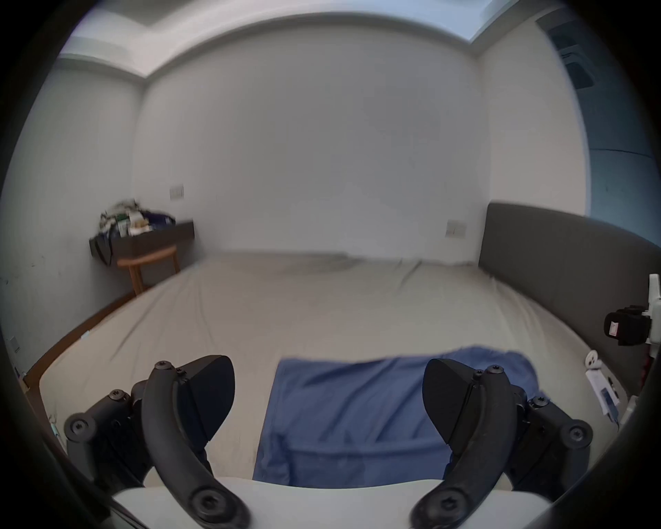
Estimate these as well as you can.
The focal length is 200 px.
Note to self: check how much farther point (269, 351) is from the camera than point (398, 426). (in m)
0.201 meters
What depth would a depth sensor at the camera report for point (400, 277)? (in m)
1.001 meters
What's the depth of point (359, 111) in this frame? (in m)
1.010 meters
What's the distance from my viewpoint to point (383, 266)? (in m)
1.165 meters
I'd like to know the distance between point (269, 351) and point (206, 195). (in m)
1.333 meters
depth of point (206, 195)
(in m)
1.240 meters
